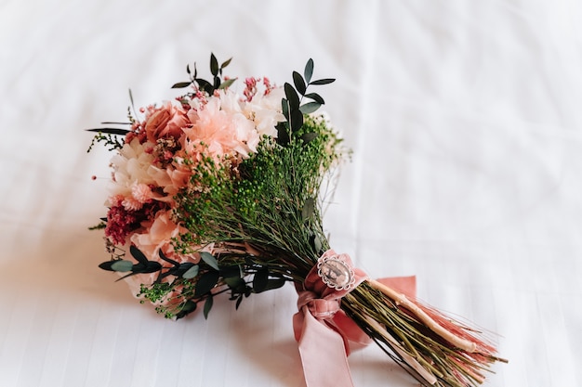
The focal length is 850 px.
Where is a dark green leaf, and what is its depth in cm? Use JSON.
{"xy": [110, 131], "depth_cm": 89.5}
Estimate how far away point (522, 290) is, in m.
0.978
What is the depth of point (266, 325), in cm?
95.7
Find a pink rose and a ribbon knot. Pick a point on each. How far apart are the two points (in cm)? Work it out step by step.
Pink rose: at (165, 122), depth ≈ 86.5 cm
Ribbon knot: at (318, 305), depth ≈ 89.5 cm
Gap across the image ≈ 24.8 cm
Depth gap = 89.5 - 86.5 = 3.0 cm
Total distance = sqrt(gap across the image^2 + depth gap^2) = sqrt(24.8^2 + 3.0^2) = 25.0 cm
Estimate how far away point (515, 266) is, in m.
0.998
